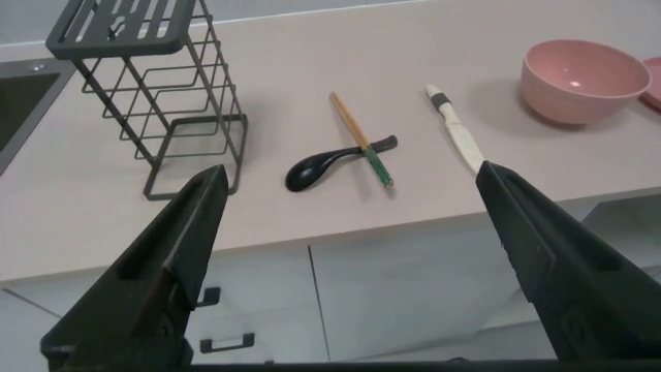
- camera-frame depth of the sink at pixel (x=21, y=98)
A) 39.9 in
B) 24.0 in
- B
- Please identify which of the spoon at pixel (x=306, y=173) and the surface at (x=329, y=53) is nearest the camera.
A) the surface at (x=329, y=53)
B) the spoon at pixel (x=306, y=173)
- B
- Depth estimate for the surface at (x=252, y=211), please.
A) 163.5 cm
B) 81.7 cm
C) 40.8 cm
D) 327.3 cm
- C
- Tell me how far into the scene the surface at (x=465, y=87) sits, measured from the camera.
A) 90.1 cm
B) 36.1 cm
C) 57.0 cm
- C
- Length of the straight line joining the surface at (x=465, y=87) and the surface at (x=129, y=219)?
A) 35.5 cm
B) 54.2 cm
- B
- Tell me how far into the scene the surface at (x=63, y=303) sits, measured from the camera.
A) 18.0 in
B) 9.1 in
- A
